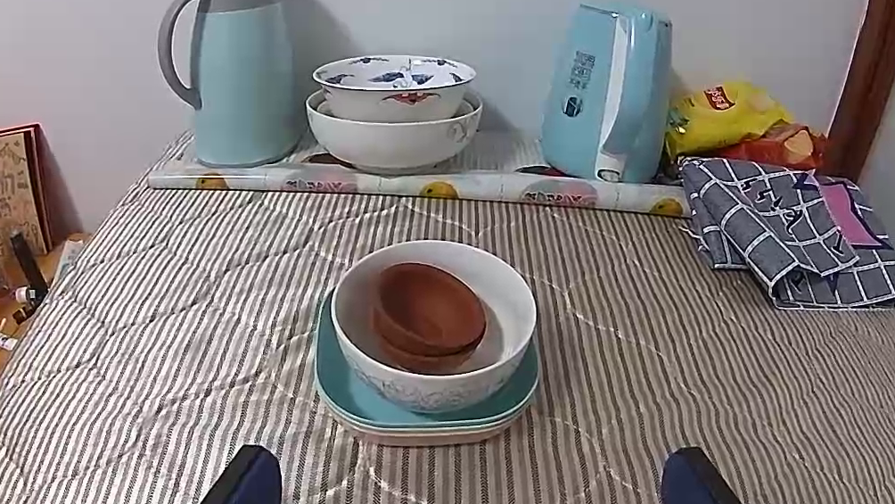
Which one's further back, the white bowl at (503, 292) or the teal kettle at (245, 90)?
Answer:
teal kettle
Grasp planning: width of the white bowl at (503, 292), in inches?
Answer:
4.7
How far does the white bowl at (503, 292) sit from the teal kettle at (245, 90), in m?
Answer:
0.387
